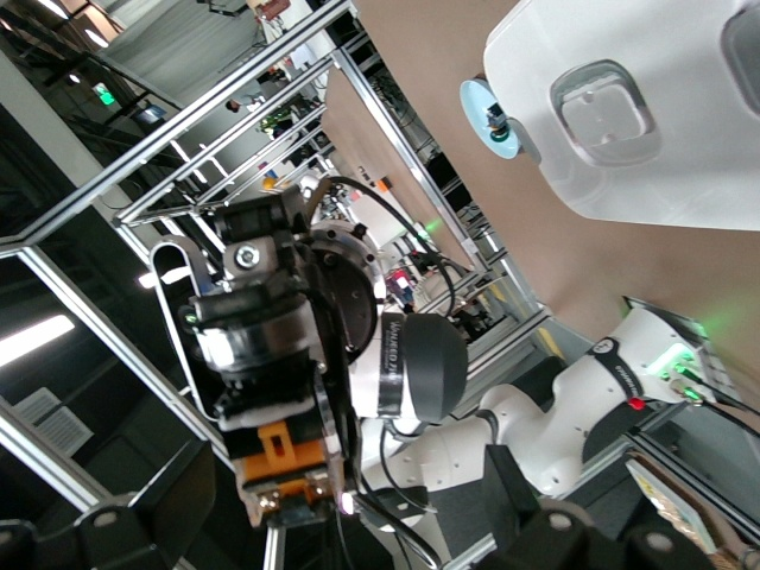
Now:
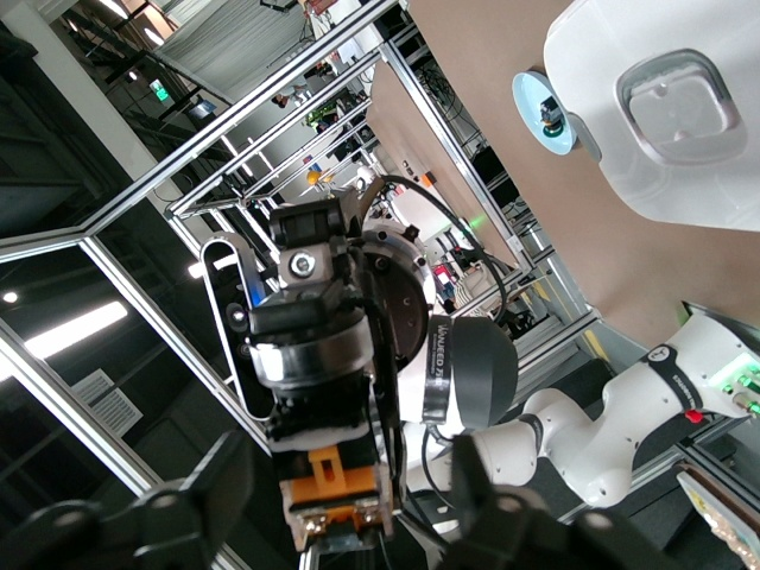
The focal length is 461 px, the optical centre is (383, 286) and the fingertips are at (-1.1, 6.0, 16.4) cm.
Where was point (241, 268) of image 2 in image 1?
[192, 271]
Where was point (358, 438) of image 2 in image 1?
[304, 412]
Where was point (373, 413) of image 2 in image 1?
[318, 387]
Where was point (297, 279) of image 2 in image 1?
[242, 271]
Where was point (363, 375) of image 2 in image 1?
[309, 357]
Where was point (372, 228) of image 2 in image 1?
[322, 228]
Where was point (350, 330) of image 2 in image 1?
[293, 313]
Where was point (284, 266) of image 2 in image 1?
[229, 259]
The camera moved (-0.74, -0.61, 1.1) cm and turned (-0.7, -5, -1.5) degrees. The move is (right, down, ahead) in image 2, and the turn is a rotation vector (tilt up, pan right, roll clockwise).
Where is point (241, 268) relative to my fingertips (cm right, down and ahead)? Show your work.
Same point in image 1: (192, 271)
Lens distortion: small
With the camera's turn undone = (192, 271) rotated by (0.7, 5, 1.5) degrees = (238, 262)
Shift in y = 262 - 268 = -6 px, too small to triangulate
Depth: about 26.0 cm
Right of the camera = (x - centre x) * depth / focal length = (241 - 383) * 26.0 / 461 = -8.0 cm
Down from the camera = (y - centre y) * depth / focal length = (268 - 286) * 26.0 / 461 = -1.0 cm
From the fingertips = (right, down, depth) - fingertips = (-8.0, -1.0, 26.0) - (-1.1, 6.0, 16.4) = (-6.9, -7.0, 9.6) cm
Is that point where the fingertips would close? no
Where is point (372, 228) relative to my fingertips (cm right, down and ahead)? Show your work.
Same point in image 1: (322, 228)
Lens distortion: small
With the camera's turn undone = (322, 228) rotated by (0.7, 5, 1.5) degrees = (364, 222)
Shift in x = 364 - 372 = -8 px, too small to triangulate
Depth: about 32.9 cm
Right of the camera = (x - centre x) * depth / focal length = (372 - 383) * 32.9 / 461 = -0.8 cm
Down from the camera = (y - centre y) * depth / focal length = (228 - 286) * 32.9 / 461 = -4.1 cm
From the fingertips = (right, down, depth) - fingertips = (-0.8, -4.1, 32.9) - (-1.1, 6.0, 16.4) = (0.3, -10.1, 16.5) cm
Is that point where the fingertips would close? no
